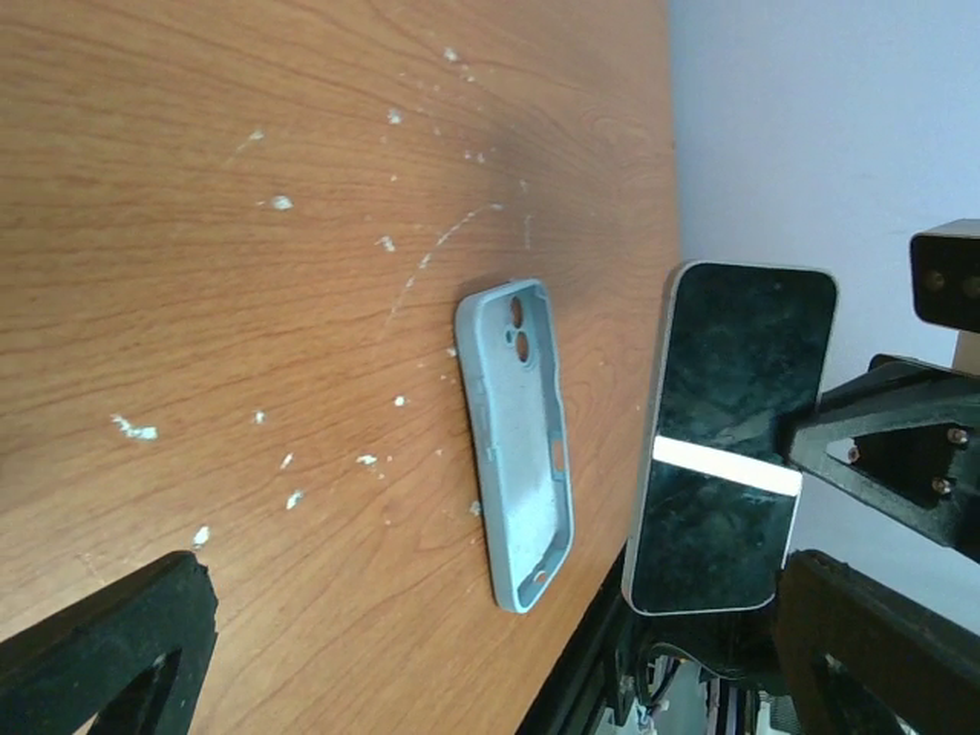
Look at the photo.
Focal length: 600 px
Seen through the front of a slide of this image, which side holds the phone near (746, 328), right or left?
right
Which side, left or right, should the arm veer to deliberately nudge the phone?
right
